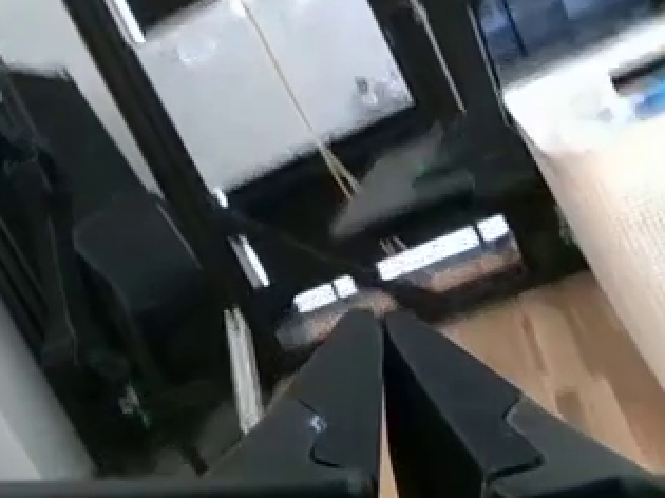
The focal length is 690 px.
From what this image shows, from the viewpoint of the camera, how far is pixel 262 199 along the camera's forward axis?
4.340 m

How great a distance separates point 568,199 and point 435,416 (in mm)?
371

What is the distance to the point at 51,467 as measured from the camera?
3.176m

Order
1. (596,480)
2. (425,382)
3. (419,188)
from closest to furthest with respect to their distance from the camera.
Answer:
(596,480) < (425,382) < (419,188)

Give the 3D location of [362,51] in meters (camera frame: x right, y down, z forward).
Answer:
(0.168, -1.139, 3.926)

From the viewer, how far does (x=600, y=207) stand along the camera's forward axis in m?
0.398

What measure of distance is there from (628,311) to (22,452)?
3.191m

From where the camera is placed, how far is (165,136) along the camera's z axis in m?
0.793

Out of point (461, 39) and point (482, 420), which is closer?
point (482, 420)

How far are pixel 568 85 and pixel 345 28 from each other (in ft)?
11.125

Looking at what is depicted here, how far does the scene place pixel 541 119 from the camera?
702mm

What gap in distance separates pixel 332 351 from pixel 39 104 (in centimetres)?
299.2

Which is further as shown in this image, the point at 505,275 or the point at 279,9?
the point at 279,9

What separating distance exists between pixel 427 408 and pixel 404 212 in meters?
1.208

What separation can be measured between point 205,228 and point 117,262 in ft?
5.743

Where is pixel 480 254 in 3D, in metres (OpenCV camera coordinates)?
(0.212, 0.007, 0.995)

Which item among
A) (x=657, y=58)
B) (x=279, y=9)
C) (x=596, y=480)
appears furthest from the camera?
(x=279, y=9)

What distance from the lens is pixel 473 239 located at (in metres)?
1.099

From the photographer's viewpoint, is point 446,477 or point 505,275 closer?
point 446,477

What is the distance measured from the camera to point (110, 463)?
329.0cm

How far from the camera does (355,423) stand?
0.228 ft

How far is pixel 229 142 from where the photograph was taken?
13.919ft

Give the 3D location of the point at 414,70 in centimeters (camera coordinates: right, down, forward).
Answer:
(47.7, -104.2, 397.8)
